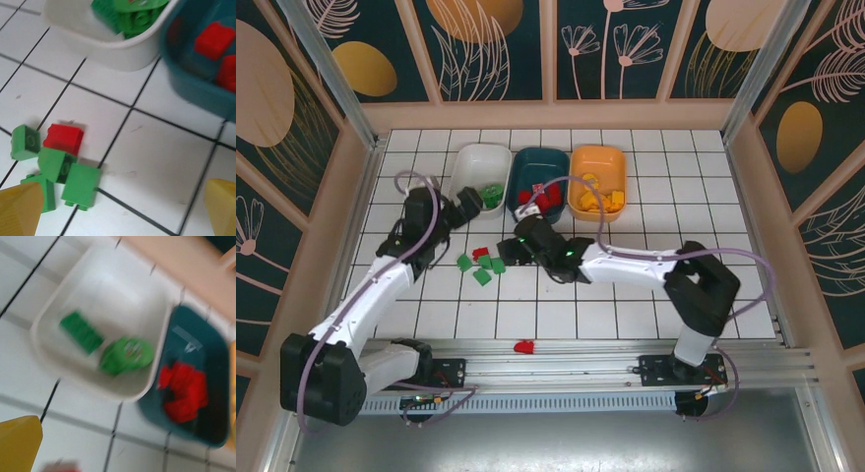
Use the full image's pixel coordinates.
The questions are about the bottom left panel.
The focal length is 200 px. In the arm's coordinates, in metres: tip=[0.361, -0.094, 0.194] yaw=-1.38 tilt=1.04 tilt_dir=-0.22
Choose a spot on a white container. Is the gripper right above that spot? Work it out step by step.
White container: at (51, 300)
Going straight down, the gripper lands at: (50, 438)
Offset right in the picture ≈ -0.040 m
Offset up in the picture ≈ 0.146 m
Picture right, in the arm's axes = (cos(yaw), sin(yaw)) = (cos(-1.38), sin(-1.38)) = (0.190, -0.982)
Picture up, in the arm's axes = (-sin(yaw), cos(yaw)) = (0.982, 0.190)
Move = offset right × picture right + offset up × picture up = -0.040 × (0.190, -0.982) + 0.146 × (0.982, 0.190) = (0.136, 0.067) m
Target = tip + move = (0.361, -0.094) + (0.136, 0.067) = (0.497, -0.027) m
Length of the move = √(0.136² + 0.067²) = 0.152 m
Lined up (within 0.02 m)? 0.152 ≥ 0.02, so no
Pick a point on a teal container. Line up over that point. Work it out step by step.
Teal container: at (214, 354)
Going straight down, the gripper lands at: (50, 438)
Offset right in the picture ≈ 0.304 m
Offset up in the picture ≈ 0.180 m
Picture right, in the arm's axes = (cos(yaw), sin(yaw)) = (cos(-1.38), sin(-1.38)) = (0.190, -0.982)
Picture up, in the arm's axes = (-sin(yaw), cos(yaw)) = (0.982, 0.190)
Move = offset right × picture right + offset up × picture up = 0.304 × (0.190, -0.982) + 0.180 × (0.982, 0.190) = (0.235, -0.264) m
Target = tip + move = (0.361, -0.094) + (0.235, -0.264) = (0.596, -0.358) m
Length of the move = √(0.235² + (-0.264)²) = 0.353 m
Lined up to begin with (within 0.02 m)? 0.353 ≥ 0.02, so no
